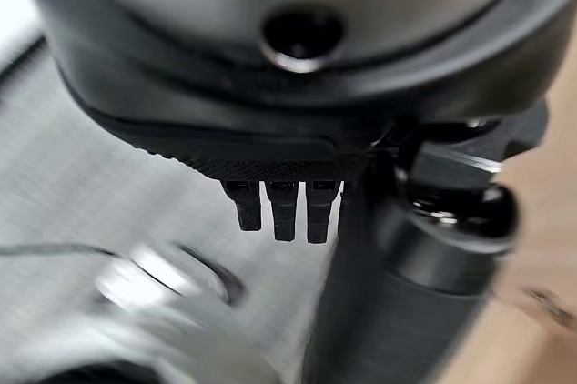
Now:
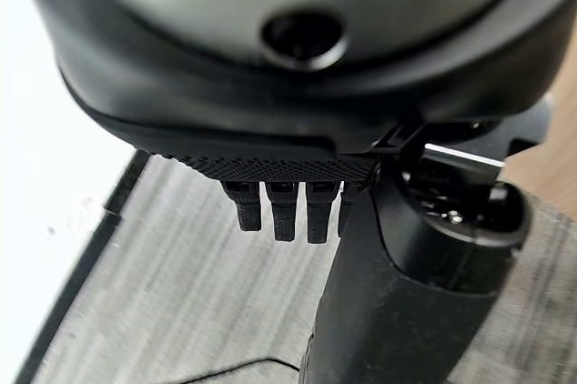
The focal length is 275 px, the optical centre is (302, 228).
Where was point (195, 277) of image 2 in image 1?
[69, 187]
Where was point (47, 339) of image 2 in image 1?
out of view
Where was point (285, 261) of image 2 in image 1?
[182, 191]
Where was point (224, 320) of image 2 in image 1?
[100, 238]
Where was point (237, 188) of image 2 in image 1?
on the gripper
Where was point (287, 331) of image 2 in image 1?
[171, 258]
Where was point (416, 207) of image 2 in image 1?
on the gripper
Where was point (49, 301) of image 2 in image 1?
out of view
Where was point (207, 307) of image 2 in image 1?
[82, 221]
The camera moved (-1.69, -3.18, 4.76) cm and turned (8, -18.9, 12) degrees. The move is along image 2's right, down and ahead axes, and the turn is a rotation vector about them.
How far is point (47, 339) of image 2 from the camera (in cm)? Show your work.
Same point in image 1: out of view, so can't triangulate
Depth ~ 69.4 cm
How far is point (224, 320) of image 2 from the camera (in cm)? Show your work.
Same point in image 1: (100, 238)
Lens distortion: small
Without the rotation = (100, 238) rotated by (-8, 18.9, -12) degrees = (222, 300)
Disparity in y = 300 - 320 = -20 px
Pixels from centre = 300 - 228 = 72 px
Depth = (focal length * move down - pixels from centre * move ahead) / disparity = (275 * (-3.18) - 72 * 4.76) / (-20) = (-874.5 - 342.72) / (-20) = -1217.22 / (-20) = 60.9 cm
